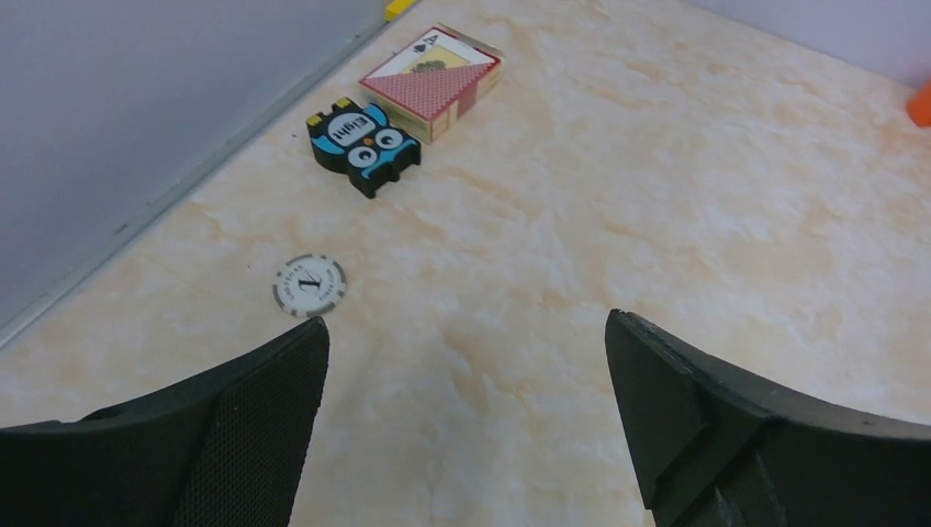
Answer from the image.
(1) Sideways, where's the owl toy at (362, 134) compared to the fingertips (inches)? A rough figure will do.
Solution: 3 inches left.
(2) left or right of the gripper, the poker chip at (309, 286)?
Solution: Left.
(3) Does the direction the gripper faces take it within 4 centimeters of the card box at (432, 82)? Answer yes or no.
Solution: No.
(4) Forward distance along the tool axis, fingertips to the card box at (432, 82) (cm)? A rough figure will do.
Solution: About 24 centimeters.
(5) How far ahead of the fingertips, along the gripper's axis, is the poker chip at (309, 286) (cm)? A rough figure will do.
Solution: About 8 centimeters.
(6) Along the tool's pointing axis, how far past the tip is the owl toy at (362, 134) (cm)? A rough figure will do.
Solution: About 18 centimeters.
